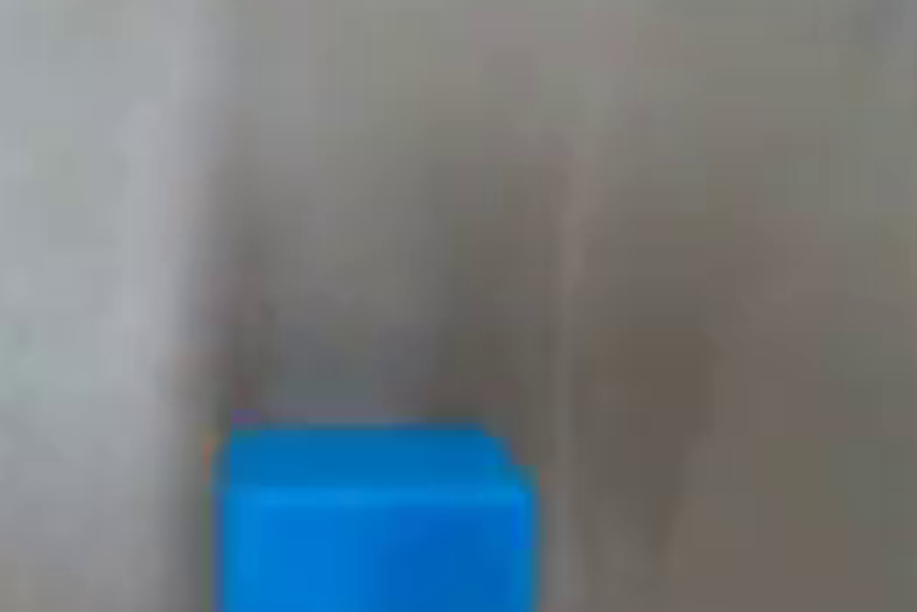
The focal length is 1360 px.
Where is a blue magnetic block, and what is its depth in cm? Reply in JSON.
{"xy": [379, 543], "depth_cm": 15.0}
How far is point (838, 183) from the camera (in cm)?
18.2
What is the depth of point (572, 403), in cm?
18.6
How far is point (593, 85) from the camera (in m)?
0.178
